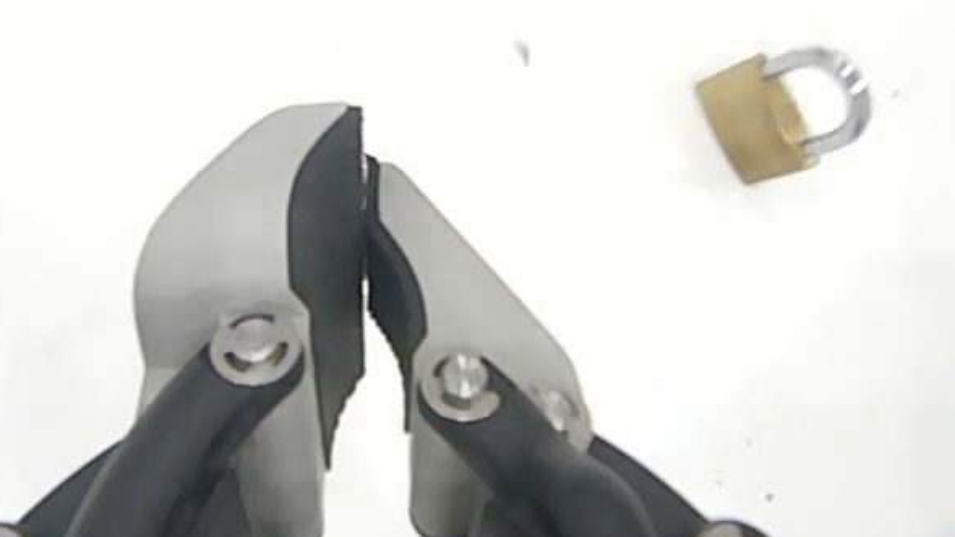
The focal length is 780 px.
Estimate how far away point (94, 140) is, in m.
0.241
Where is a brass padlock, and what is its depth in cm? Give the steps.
Location: (749, 107)
Opposite edges: (768, 57), (815, 163)
Span in pixels = sqrt((815 - 768)^2 + (163 - 57)^2) = 116 px
Physical span: about 4.1 cm
Depth = focal length * physical span / span in pixels = 780 * 4.1 / 116 = 27.6 cm
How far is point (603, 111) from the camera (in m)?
0.292
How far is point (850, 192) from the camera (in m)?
0.317
